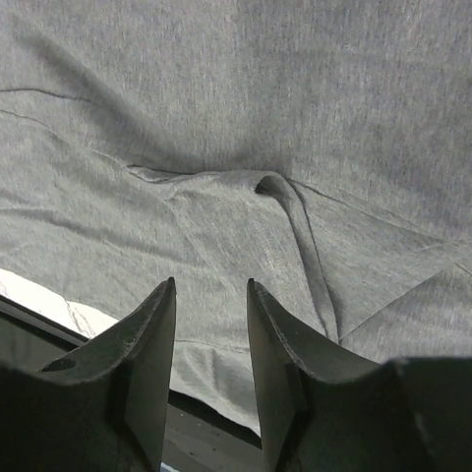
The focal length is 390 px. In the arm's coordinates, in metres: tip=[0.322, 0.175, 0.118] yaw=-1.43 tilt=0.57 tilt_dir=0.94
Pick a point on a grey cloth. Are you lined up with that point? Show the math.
Grey cloth: pixel (329, 151)
Going straight down, the gripper lands at: (279, 202)
Gap right in the picture: about 0.025 m
Gap up in the picture: about 0.031 m
Picture right, in the arm's axes = (cos(yaw), sin(yaw)) = (cos(-1.43), sin(-1.43)) = (0.140, -0.990)
Picture up, in the arm's axes = (-sin(yaw), cos(yaw)) = (0.990, 0.140)
Move = gap right * picture right + gap up * picture up = 0.025 * (0.140, -0.990) + 0.031 * (0.990, 0.140) = (0.034, -0.020) m
New position = tip + move = (0.322, 0.175) + (0.034, -0.020) = (0.356, 0.155) m
Length of the move = sqrt(0.034^2 + (-0.020)^2) = 0.039 m
Lined up (within 0.02 m)? 0.039 >= 0.02, so no
